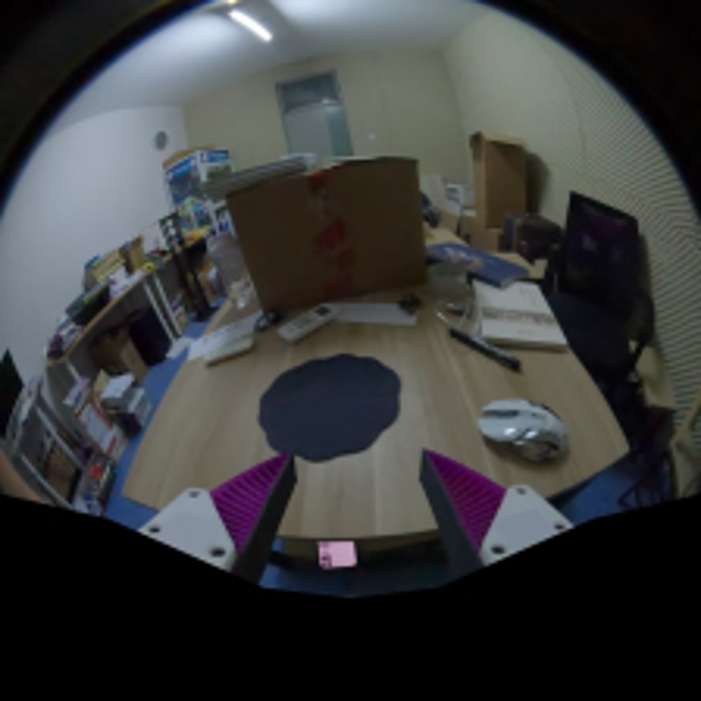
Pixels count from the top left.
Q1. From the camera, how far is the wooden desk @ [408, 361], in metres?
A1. The depth is 0.438 metres.

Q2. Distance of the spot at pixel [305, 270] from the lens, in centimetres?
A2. It's 59.4 centimetres away.

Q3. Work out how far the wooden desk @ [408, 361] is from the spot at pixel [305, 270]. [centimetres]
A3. Around 31.9 centimetres, point to point.

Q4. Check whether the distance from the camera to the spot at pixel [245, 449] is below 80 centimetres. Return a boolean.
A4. True

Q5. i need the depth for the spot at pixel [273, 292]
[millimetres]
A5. That's 618 millimetres.

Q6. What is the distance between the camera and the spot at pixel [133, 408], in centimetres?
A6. Around 127.2 centimetres.

